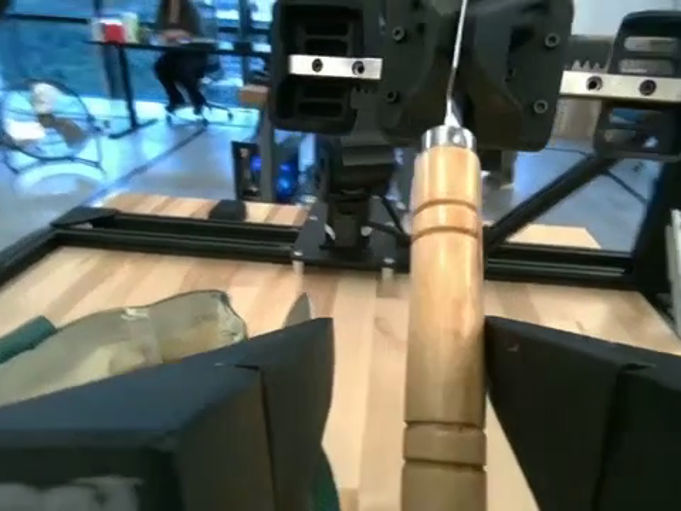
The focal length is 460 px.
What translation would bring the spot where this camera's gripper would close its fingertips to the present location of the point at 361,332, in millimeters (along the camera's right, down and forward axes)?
(5, 56, 344)

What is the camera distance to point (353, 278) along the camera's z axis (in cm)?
54.2

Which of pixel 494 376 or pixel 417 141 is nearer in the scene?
pixel 494 376

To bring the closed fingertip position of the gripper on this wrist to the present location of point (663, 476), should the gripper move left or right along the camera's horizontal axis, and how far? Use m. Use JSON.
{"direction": "right", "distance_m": 0.017}

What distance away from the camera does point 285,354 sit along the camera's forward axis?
75mm

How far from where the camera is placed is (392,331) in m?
0.454

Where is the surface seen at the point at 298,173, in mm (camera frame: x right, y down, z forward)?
(-233, -462, 2635)

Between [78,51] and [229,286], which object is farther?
[78,51]

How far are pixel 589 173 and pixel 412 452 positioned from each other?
47.3cm

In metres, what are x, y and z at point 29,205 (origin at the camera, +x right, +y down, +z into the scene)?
(-1.861, -0.301, 2.841)

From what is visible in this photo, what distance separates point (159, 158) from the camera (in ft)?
12.164

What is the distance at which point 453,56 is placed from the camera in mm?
173

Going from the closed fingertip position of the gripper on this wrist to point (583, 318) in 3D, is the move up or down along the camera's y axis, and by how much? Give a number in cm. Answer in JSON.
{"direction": "down", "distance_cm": 4.8}

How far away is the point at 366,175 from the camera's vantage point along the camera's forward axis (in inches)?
20.52

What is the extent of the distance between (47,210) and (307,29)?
309.3cm

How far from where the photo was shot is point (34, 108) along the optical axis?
10.972 feet

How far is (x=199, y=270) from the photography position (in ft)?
1.808

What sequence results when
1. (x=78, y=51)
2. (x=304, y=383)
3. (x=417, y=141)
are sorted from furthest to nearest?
(x=78, y=51), (x=417, y=141), (x=304, y=383)

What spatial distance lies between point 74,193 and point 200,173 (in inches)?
31.90

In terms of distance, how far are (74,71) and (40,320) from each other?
5.031m

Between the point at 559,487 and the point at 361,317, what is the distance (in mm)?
412

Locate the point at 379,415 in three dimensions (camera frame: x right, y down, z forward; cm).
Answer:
(3.1, 12.6, 35.9)

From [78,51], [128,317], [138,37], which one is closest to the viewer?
[128,317]

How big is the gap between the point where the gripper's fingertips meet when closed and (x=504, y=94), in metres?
0.111

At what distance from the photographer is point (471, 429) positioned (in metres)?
0.089

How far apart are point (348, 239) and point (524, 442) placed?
0.481 meters
